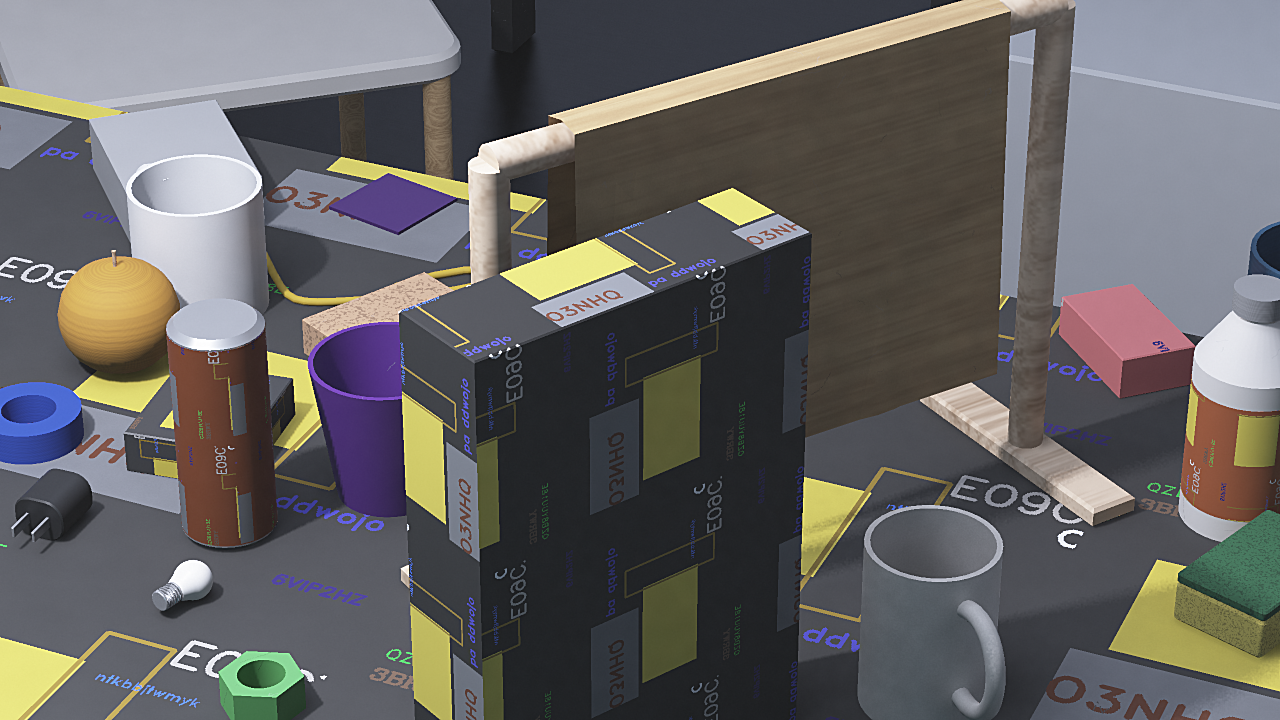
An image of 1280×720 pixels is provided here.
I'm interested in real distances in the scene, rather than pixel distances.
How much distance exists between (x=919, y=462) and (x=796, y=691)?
270 mm

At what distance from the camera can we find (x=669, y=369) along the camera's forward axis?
1514 millimetres

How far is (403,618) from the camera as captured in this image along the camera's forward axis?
176.8 centimetres

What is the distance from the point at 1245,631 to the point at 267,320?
0.651 meters

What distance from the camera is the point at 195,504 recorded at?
1.810 meters

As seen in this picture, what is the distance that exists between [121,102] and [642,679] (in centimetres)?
168.4

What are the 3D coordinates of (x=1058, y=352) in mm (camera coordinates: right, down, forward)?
(255, -5, 2012)

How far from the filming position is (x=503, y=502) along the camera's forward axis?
1.481m

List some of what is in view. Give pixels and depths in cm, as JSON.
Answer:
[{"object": "charger", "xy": [52, 505], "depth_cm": 181.8}]

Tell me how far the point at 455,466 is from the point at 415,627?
11.5cm

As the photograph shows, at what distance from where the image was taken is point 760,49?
4.328 metres

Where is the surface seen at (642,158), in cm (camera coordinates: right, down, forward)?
(0.1, -10.0, 163.5)

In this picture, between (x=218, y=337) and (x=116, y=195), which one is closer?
(x=218, y=337)

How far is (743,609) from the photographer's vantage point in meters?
1.617

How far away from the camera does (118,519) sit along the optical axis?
1.850 meters

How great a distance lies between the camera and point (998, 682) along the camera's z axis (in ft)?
5.328

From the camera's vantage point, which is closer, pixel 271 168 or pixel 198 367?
pixel 198 367
